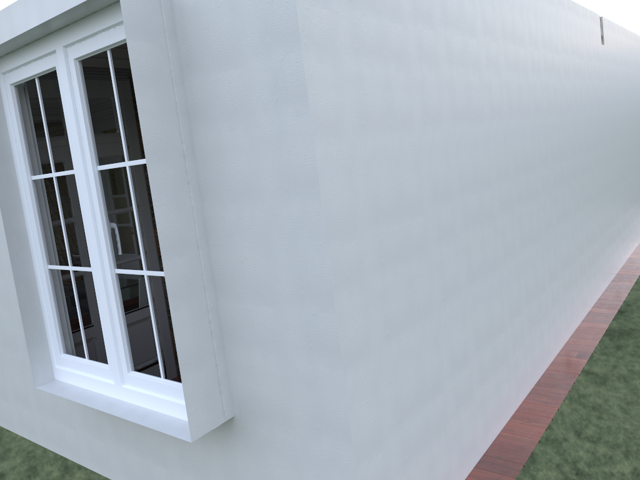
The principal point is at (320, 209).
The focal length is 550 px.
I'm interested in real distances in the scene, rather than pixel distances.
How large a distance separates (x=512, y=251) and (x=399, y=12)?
1.90 m

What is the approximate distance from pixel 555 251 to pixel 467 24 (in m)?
2.22

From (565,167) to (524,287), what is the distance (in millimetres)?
1530

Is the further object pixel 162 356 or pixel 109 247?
pixel 162 356

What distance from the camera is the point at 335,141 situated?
2.22m

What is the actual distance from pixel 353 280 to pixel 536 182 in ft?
8.31

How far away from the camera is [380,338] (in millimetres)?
2427

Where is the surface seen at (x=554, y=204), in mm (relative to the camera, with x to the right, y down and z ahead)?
(1943, -36, 4594)

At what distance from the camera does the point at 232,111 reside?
234 centimetres

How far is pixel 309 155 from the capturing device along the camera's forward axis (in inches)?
84.0

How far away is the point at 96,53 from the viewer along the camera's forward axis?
8.85 feet

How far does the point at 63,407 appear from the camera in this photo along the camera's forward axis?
3.79 metres

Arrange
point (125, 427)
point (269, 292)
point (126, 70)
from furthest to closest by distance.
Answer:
point (126, 70) → point (125, 427) → point (269, 292)

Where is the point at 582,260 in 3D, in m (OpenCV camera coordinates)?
(2.50, 0.49, 5.27)

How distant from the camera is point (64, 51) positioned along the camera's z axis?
9.25 ft

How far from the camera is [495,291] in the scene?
3504mm

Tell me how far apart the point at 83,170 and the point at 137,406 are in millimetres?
1272

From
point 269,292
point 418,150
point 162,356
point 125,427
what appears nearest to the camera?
point 269,292

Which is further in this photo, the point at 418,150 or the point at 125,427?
the point at 125,427

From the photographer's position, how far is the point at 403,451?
2549 millimetres

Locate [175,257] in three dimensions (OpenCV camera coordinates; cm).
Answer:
(-63, 21, 244)

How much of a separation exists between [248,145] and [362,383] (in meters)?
1.10

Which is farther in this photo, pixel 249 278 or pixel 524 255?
pixel 524 255
